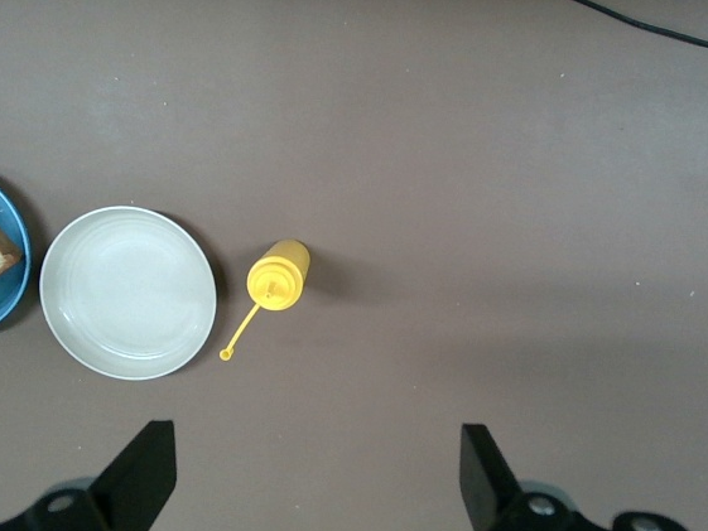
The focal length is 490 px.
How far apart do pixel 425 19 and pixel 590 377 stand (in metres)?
0.448

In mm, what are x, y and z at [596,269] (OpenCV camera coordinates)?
(276, 4, 554)

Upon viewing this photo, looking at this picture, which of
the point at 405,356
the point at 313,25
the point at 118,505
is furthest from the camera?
the point at 405,356

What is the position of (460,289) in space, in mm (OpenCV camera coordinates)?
(121, 27, 559)

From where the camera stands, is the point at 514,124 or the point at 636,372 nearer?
the point at 514,124

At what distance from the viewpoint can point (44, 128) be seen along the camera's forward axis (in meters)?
0.534

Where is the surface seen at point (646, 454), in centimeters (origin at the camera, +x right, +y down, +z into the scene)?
(35.6, 23.0, 59.2)

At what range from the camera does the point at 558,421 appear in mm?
586

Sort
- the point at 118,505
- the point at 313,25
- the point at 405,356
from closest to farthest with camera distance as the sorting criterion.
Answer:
the point at 118,505, the point at 313,25, the point at 405,356

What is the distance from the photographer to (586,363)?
0.573m

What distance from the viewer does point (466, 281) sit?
0.558m

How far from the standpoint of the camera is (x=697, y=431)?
58.6 cm

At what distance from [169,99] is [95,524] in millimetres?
508

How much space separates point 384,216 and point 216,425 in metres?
0.323

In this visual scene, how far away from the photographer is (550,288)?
558mm

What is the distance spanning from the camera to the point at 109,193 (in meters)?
0.546

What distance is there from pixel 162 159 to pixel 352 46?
0.243 m

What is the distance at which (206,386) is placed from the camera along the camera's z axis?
0.584 metres

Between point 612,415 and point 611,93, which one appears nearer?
point 611,93

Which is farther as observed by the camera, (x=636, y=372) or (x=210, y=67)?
(x=636, y=372)

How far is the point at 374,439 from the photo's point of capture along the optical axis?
59.3 centimetres

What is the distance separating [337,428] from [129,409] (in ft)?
0.830

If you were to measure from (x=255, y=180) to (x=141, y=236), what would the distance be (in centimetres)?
14.3
